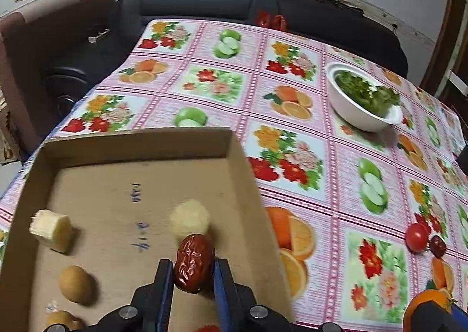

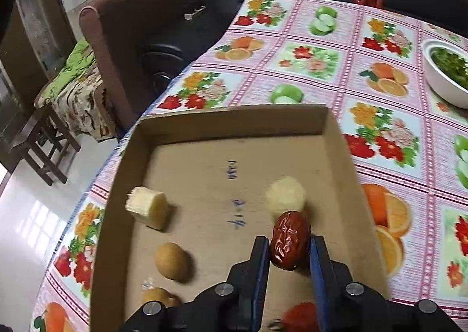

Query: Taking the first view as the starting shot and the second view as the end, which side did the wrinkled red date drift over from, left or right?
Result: left
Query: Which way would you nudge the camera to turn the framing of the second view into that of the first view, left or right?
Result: right
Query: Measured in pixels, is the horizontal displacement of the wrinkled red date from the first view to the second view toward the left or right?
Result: right
